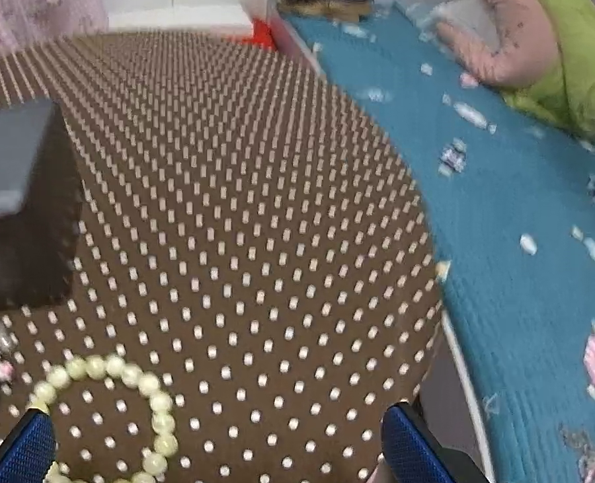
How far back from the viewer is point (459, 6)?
125.6 centimetres

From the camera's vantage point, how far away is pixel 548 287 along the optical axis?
65.2 cm

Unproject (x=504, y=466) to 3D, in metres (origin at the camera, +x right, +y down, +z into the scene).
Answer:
(0.293, 0.277, 0.435)

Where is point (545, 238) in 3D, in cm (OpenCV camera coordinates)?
(52.0, -2.7, 74.3)

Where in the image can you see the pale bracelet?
(109, 431)

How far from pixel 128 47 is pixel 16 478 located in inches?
16.89

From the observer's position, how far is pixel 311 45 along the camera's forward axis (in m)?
1.164

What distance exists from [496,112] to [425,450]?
123.2 cm

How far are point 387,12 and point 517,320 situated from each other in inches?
56.04

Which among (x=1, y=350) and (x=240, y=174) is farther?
(x=240, y=174)

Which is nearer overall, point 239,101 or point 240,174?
point 240,174

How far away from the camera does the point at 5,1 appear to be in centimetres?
65.9

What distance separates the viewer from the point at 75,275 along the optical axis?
19.1cm

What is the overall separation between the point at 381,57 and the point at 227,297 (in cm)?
116.8

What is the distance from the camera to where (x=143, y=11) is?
135.4 centimetres

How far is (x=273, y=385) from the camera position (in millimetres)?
172

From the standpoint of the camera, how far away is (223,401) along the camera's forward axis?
16.3 centimetres

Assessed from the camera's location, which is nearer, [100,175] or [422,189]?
[100,175]
